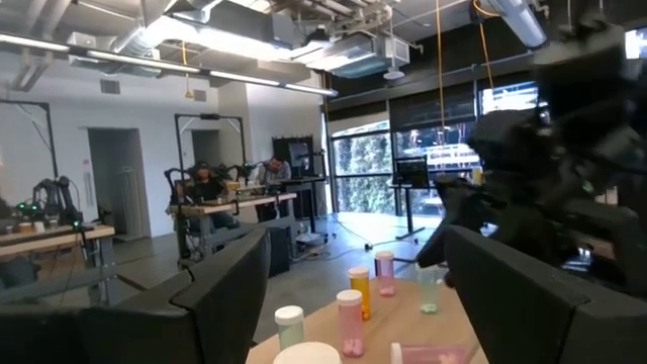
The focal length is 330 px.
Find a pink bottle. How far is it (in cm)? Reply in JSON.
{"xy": [385, 273], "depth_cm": 48.3}
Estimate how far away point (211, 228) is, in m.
3.332
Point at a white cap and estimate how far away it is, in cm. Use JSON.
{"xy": [288, 314], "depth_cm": 30.3}
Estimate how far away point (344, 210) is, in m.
5.405
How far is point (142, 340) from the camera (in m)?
0.045
